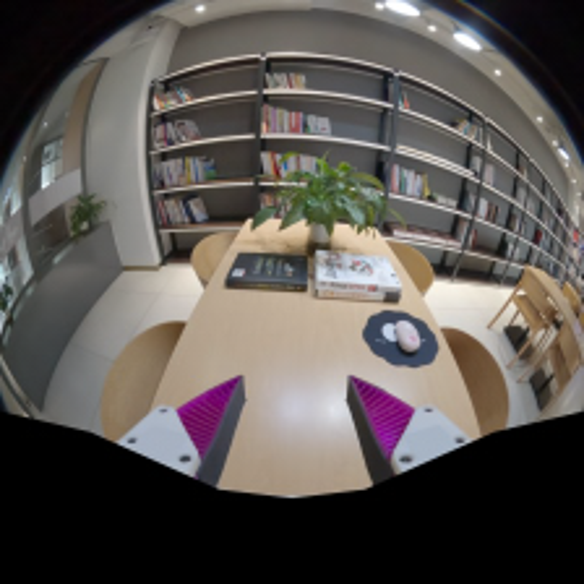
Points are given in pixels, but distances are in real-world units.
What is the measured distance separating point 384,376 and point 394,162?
2167 mm

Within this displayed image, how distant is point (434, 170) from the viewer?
1805 millimetres

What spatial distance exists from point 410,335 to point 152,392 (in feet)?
2.290

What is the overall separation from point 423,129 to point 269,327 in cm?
242.9

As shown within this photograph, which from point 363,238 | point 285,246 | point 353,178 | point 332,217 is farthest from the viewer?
point 363,238

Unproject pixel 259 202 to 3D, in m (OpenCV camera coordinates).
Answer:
(-0.287, -0.774, 1.862)

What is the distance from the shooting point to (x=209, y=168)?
1913 millimetres

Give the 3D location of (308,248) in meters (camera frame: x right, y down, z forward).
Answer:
(0.063, -0.164, 0.873)

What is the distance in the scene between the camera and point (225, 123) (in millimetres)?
1690

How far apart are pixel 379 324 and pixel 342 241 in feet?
1.753

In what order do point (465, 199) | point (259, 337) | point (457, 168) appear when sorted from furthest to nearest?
point (465, 199) → point (457, 168) → point (259, 337)

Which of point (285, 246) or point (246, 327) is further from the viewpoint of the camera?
point (285, 246)

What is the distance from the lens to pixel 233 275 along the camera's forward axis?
69.1cm

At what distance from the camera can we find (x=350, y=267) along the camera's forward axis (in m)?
0.713

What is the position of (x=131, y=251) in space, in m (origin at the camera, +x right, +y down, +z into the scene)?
(-1.858, -0.459, 2.120)

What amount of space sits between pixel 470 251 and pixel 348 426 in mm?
2665

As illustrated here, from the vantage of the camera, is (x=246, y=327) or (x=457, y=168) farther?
(x=457, y=168)

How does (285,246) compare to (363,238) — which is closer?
(285,246)

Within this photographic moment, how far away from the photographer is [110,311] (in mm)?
1675

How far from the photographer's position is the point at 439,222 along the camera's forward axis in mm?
2196

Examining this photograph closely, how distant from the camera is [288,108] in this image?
159.4cm

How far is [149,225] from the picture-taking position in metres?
1.982

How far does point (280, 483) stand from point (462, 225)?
2818 millimetres
